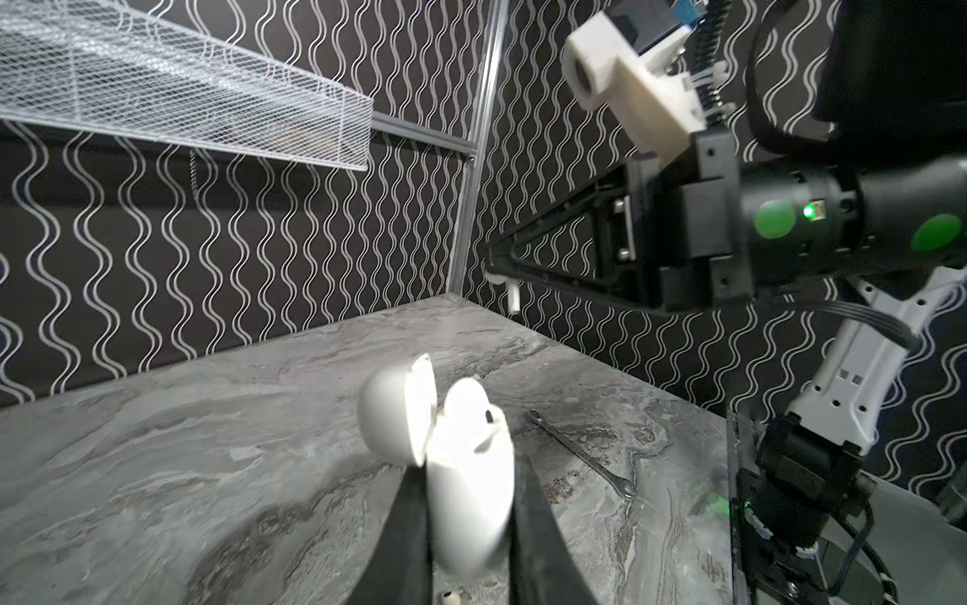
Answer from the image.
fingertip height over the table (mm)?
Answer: Roughly 259 millimetres
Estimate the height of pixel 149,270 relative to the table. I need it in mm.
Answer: Roughly 125 millimetres
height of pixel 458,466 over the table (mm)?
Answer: Roughly 278 millimetres
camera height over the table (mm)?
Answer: Roughly 334 millimetres
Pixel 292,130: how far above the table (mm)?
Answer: Roughly 339 millimetres
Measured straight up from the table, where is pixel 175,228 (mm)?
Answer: Roughly 180 millimetres
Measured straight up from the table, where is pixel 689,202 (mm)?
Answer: Roughly 338 millimetres
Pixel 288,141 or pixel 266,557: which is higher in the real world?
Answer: Pixel 288,141
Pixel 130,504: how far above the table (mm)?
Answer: Roughly 0 millimetres
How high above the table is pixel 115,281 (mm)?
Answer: Roughly 113 millimetres
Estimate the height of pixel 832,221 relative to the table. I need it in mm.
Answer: Roughly 342 millimetres
